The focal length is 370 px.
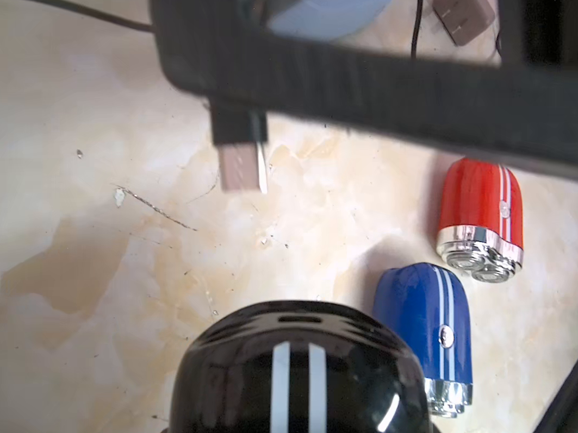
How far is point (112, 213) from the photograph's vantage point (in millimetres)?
147

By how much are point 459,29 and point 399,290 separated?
20.5 centimetres

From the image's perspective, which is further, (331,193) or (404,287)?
(331,193)

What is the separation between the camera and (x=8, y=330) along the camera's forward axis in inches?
4.79

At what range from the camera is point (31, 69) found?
0.146 m

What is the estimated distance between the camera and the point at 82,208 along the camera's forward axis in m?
0.142

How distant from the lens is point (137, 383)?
136 mm

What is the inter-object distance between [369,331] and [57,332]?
114mm

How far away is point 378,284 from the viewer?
0.194 m

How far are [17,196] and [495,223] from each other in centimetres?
23.4

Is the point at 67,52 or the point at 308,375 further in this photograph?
the point at 67,52

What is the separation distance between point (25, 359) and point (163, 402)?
50 mm

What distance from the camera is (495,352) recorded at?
9.37 inches

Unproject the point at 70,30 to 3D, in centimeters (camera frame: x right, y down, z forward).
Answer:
(-9.0, -7.1, 15.6)

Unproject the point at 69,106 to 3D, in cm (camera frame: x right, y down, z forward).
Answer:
(-8.7, -4.0, 14.9)

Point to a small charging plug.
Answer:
(241, 160)

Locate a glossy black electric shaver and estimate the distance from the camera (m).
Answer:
(294, 383), 0.065 m

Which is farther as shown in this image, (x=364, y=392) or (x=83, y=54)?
(x=83, y=54)

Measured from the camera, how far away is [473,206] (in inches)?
8.56
